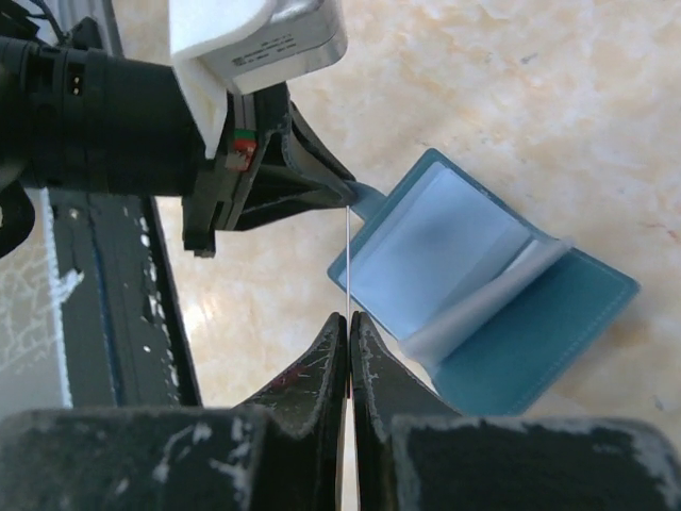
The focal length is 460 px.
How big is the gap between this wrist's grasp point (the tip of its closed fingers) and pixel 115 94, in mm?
123

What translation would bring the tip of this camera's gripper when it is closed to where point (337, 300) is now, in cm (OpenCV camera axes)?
(-0.5, 0.9, 16.1)

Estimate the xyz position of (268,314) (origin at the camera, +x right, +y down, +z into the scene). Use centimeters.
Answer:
(-5.1, 4.2, 33.4)

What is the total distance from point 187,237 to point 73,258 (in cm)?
28.1

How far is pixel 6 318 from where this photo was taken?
47.6 centimetres

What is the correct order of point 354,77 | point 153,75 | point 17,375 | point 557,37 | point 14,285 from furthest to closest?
1. point 14,285
2. point 17,375
3. point 354,77
4. point 557,37
5. point 153,75

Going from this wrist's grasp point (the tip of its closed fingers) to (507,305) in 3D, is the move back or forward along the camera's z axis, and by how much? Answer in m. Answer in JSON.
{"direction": "forward", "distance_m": 0.093}

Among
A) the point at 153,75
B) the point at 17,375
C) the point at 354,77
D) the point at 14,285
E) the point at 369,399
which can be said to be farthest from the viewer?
the point at 14,285

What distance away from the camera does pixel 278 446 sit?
3.9 cm

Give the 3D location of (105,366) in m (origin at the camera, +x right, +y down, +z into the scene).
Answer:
(-0.197, 0.094, 0.394)

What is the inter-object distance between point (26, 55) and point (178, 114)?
0.054 m

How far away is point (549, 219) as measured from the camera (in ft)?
0.837

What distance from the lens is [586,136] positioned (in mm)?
255

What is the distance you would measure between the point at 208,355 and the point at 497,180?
243 millimetres

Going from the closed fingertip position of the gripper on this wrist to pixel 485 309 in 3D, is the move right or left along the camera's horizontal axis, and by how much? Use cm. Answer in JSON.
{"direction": "right", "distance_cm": 7.3}

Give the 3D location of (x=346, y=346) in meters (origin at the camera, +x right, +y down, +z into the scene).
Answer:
(0.002, 0.022, 0.113)

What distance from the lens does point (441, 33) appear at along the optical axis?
0.315 meters

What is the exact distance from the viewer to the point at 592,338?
0.722ft

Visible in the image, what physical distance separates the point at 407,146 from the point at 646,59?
14.5 centimetres

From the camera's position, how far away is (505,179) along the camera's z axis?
0.272 m

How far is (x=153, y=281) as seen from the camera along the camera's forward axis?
0.396m

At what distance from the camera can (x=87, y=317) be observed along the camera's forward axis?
0.418 meters

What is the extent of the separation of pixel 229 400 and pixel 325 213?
151 millimetres

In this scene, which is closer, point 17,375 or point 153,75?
point 153,75

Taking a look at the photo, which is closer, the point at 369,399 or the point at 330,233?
the point at 369,399

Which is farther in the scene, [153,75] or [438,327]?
[438,327]

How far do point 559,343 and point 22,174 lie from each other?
0.803 ft
